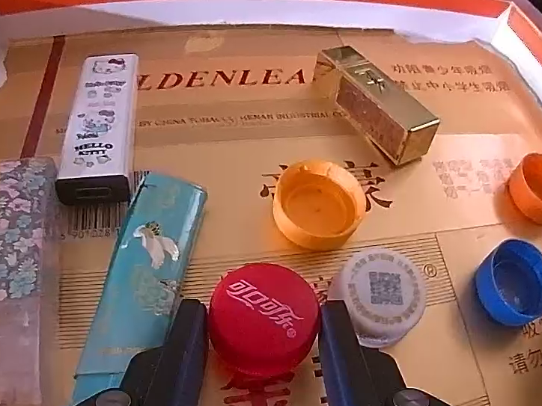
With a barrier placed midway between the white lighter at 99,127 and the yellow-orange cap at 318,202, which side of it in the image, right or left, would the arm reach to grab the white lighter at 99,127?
left
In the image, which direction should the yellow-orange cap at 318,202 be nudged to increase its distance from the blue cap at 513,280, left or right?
left
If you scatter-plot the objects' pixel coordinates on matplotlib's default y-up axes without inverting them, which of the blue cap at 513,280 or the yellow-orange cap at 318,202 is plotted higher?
the blue cap
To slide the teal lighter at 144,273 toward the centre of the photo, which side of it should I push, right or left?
left
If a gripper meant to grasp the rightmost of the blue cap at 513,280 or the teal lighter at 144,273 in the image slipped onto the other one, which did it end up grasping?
the teal lighter
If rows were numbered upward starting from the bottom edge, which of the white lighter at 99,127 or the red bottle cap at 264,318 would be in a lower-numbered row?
the red bottle cap
